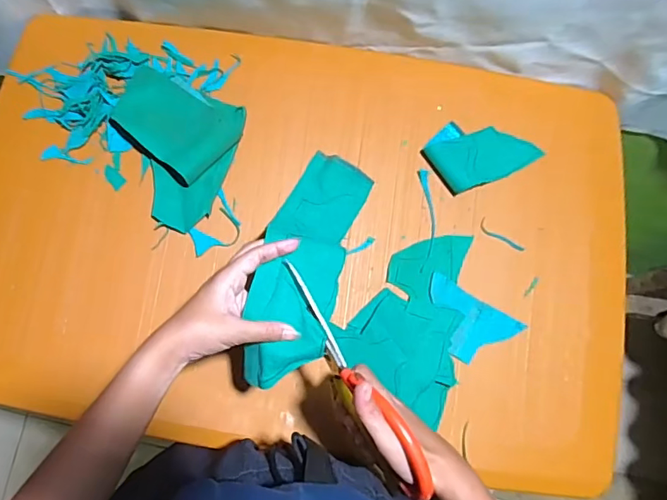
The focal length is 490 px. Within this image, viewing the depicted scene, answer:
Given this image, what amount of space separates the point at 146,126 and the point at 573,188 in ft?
1.612

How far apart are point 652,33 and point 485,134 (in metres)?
0.168

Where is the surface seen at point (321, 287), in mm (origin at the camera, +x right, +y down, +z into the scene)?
(-13, 34, 441)

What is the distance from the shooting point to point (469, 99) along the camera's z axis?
0.634 meters

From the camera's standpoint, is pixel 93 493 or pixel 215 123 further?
pixel 215 123

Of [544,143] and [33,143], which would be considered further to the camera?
[544,143]

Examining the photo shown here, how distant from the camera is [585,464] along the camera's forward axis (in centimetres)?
54.5

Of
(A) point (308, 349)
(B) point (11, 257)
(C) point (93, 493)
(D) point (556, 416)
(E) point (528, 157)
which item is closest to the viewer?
(C) point (93, 493)

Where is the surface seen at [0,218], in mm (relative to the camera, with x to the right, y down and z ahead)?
(-371, -36, 498)

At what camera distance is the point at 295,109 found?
59.7 cm

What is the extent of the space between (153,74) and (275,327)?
351mm

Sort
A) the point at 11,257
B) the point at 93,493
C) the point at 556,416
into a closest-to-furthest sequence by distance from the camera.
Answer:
the point at 93,493
the point at 11,257
the point at 556,416

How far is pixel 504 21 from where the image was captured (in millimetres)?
565

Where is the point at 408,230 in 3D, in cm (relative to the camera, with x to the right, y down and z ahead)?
(8.0, -2.1, 57.9)

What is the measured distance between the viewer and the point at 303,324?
42.3 cm

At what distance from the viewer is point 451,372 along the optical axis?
53.8 cm

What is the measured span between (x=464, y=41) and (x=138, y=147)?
1.279 ft

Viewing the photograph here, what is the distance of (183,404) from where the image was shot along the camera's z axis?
490 millimetres

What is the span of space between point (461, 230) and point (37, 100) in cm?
52.4

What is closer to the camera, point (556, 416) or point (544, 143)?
point (556, 416)

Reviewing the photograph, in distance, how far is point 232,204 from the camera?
0.558m

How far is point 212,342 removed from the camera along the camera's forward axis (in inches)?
14.96

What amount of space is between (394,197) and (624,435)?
1.052 metres
